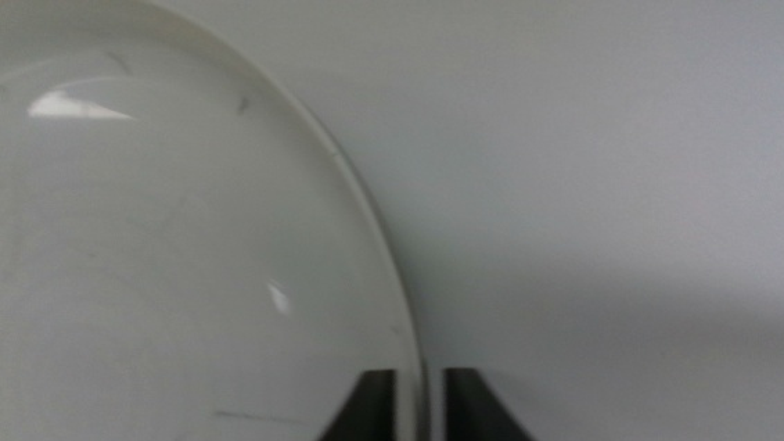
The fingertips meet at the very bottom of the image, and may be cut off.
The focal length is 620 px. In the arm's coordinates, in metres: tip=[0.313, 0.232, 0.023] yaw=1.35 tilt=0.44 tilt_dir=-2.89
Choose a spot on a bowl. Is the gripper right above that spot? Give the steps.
Bowl: pixel (151, 279)
Going straight down, the gripper lands at: (437, 409)
Error right in the image ~ -0.066 m
Error up in the image ~ 0.026 m
Image right, in the arm's axes = (cos(yaw), sin(yaw)) = (cos(1.35), sin(1.35)) = (0.219, 0.976)
Image up, in the arm's axes = (-sin(yaw), cos(yaw)) = (-0.976, 0.219)
Move = error right * image right + error up * image up = -0.066 * (0.219, 0.976) + 0.026 * (-0.976, 0.219) = (-0.040, -0.059) m
Goal = tip + move = (0.313, 0.232) + (-0.040, -0.059) = (0.273, 0.173) m
Length of the move = sqrt((-0.040)**2 + (-0.059)**2) = 0.071 m
Lined up (within 0.02 m)? 0.071 >= 0.02, so no
